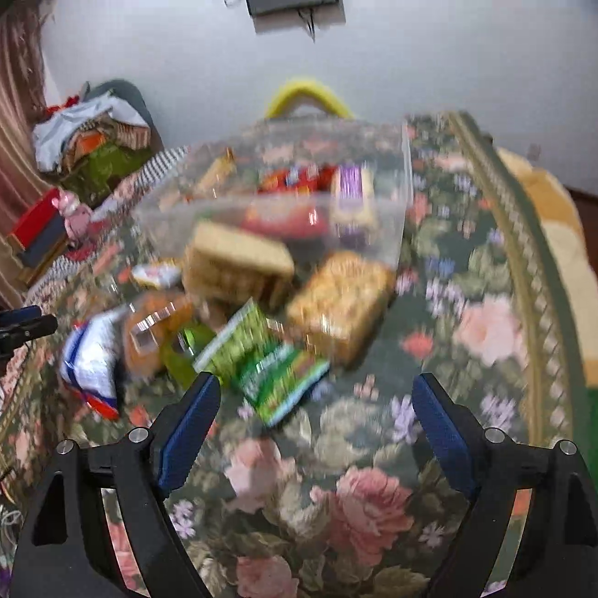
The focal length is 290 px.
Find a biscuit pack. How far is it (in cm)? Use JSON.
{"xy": [342, 302], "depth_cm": 17.1}
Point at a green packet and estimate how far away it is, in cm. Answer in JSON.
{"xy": [263, 363], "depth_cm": 16.3}
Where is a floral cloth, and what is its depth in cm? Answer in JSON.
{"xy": [369, 482], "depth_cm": 13.2}
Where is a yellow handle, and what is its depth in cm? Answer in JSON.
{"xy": [309, 91], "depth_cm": 107.7}
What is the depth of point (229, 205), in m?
0.201
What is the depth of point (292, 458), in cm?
14.7
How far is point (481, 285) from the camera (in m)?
0.195
